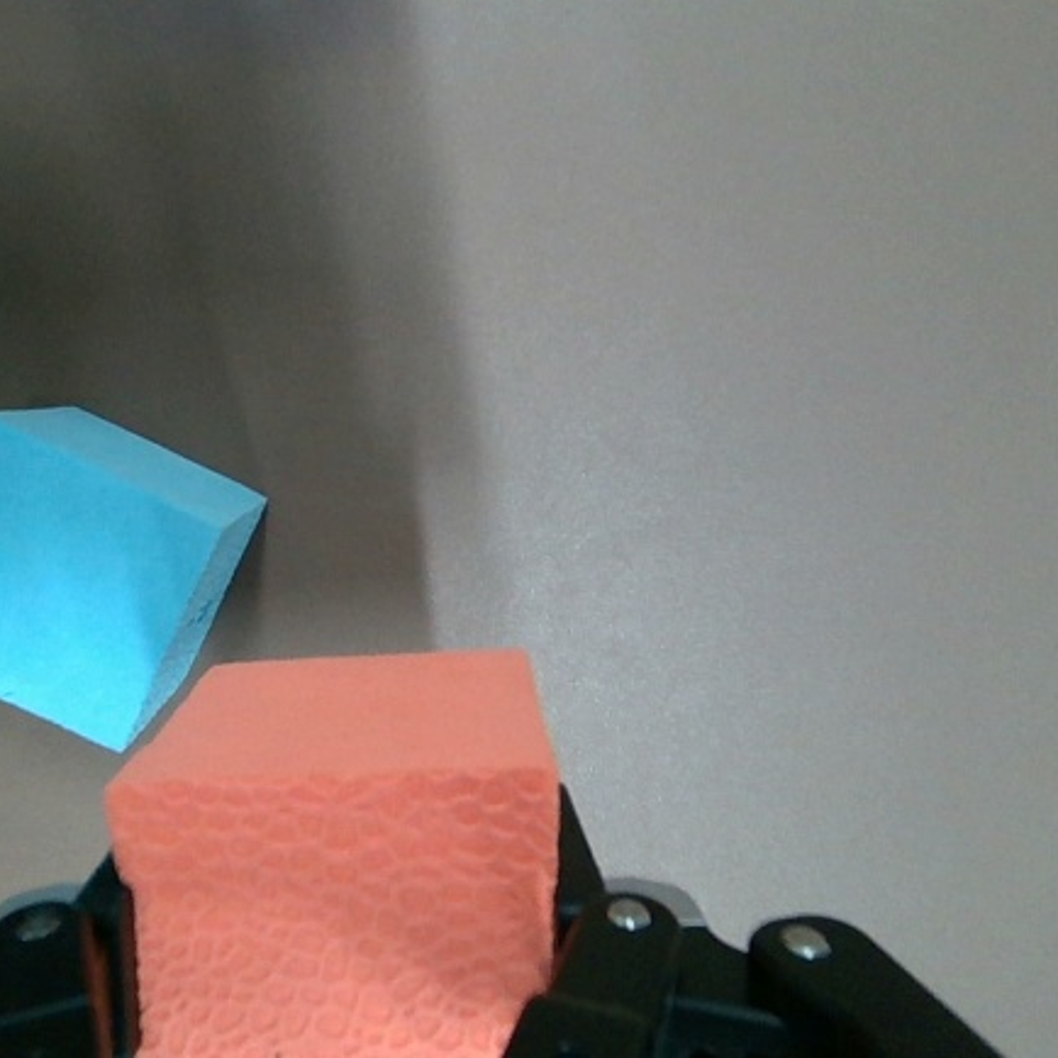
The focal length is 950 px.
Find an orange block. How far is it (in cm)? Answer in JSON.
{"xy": [332, 825], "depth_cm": 11.7}
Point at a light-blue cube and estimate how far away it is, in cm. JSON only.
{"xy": [84, 547], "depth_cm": 20.8}
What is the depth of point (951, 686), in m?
0.273
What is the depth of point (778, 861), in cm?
27.8
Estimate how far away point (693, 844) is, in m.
0.277
